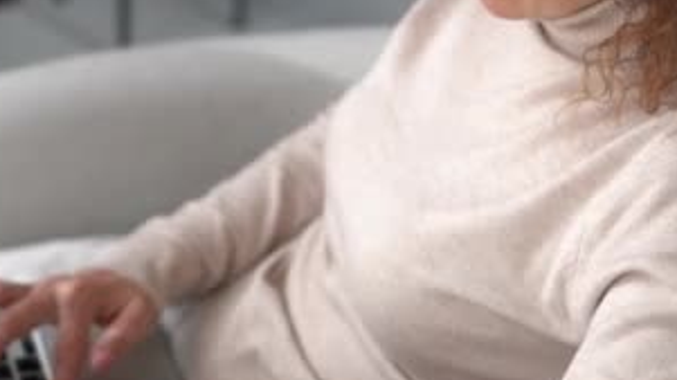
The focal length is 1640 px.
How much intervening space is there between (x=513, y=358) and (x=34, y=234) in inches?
23.0

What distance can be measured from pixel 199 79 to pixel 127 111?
73mm

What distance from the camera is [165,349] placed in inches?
51.6

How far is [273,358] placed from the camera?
1196 mm

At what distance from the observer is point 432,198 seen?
42.2 inches

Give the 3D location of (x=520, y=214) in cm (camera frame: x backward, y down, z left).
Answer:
(-99, 2, -11)

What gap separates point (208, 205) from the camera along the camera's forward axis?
4.32 feet

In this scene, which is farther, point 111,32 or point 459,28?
point 111,32

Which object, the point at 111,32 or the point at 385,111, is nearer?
the point at 385,111

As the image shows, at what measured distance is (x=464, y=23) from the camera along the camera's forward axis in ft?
3.76

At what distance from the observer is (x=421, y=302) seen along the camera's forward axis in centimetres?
106

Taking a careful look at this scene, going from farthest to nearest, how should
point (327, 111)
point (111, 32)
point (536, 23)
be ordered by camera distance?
point (111, 32) > point (327, 111) > point (536, 23)

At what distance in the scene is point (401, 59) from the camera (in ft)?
3.93

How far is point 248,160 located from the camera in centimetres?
151

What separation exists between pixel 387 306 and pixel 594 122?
20 cm

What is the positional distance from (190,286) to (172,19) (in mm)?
1704

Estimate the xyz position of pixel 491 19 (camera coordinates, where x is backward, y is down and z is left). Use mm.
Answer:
(-1124, -118, -106)

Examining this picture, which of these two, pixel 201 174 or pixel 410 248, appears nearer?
pixel 410 248

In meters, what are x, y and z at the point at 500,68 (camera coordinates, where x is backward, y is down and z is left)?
(-1.08, -0.08, -0.11)

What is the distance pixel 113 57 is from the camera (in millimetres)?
1476

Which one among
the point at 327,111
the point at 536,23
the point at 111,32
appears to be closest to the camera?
the point at 536,23

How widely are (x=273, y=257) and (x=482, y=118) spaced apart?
29 cm

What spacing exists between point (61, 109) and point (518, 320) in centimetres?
56
